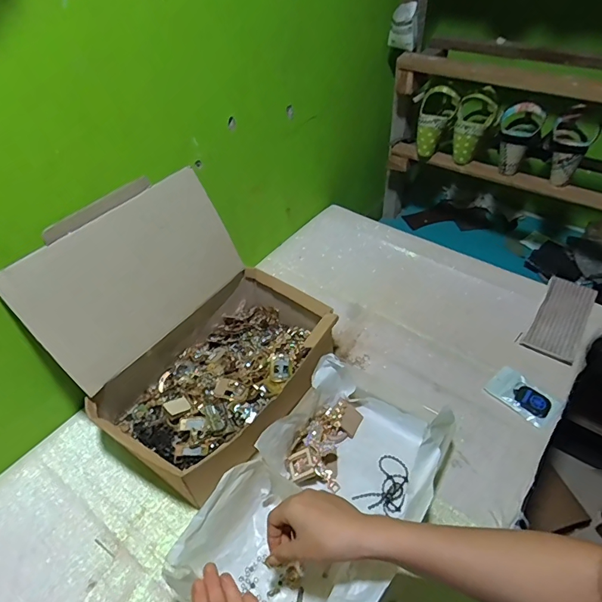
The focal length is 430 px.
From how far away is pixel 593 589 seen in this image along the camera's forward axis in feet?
1.06

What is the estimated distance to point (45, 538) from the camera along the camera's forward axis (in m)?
0.55

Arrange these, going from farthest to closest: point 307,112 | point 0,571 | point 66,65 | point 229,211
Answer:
point 307,112 → point 229,211 → point 0,571 → point 66,65

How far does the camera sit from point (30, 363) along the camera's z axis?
582mm

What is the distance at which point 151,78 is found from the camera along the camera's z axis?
55.8cm

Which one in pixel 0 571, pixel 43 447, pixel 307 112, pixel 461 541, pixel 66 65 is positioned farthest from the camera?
pixel 307 112

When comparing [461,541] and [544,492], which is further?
[544,492]

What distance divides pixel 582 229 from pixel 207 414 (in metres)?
1.01

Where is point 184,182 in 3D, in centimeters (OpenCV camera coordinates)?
(-17.7, -17.9, 64.7)

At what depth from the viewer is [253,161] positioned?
76.8cm

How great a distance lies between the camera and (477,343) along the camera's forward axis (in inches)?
28.68

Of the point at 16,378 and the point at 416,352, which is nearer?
the point at 16,378

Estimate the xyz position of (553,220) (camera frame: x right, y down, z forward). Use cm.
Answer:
(66.6, -21.3, 112.7)

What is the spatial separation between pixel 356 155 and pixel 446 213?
31.1 centimetres

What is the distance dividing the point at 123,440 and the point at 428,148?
81.4 cm

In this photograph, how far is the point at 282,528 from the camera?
450 millimetres

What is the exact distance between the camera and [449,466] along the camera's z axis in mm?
589

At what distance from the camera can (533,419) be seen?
0.63 meters

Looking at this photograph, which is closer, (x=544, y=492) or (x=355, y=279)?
(x=355, y=279)

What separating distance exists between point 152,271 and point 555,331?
0.66 m

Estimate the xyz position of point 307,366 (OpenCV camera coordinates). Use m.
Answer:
(0.010, 0.092, 0.602)

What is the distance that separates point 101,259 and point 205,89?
29.2cm

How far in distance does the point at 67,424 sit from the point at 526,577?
62.2 cm
